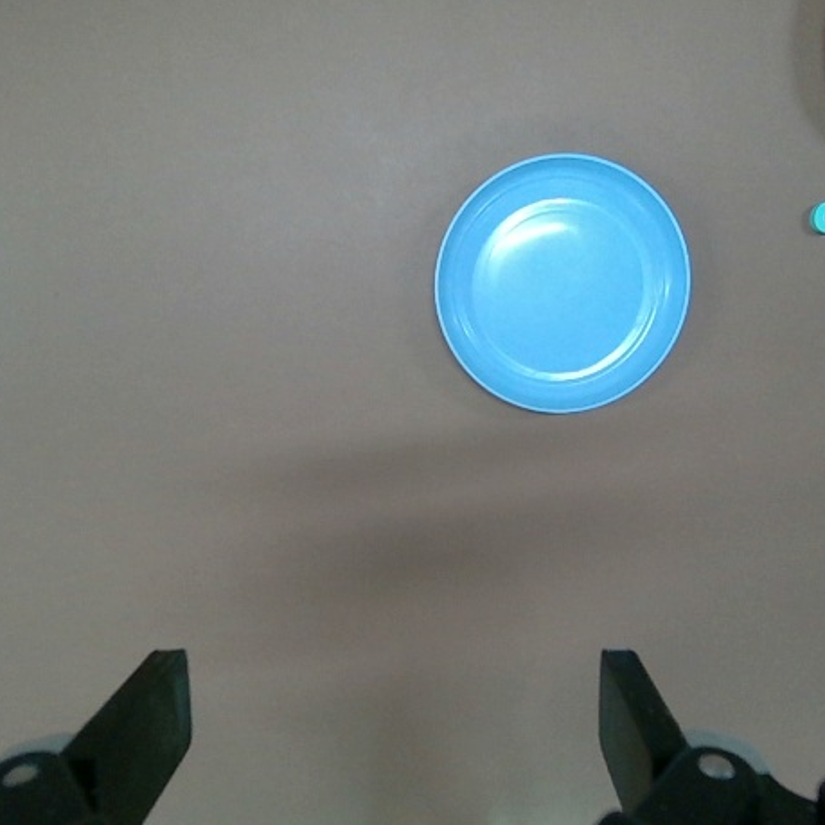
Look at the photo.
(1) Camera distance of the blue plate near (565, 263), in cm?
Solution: About 54.5 centimeters.
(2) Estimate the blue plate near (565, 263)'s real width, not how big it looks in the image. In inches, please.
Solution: About 7.7 inches.
